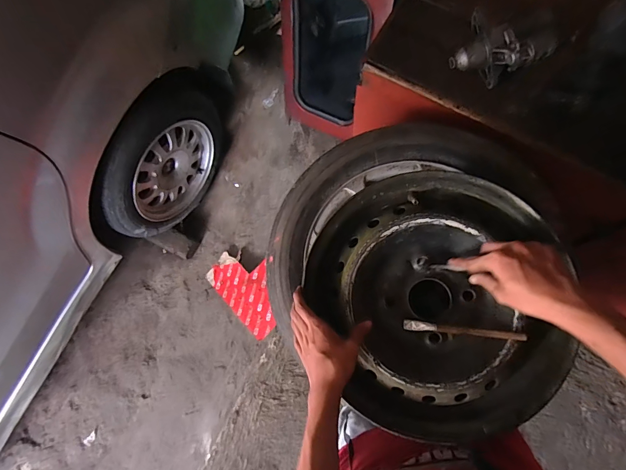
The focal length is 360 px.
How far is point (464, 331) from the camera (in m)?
0.51
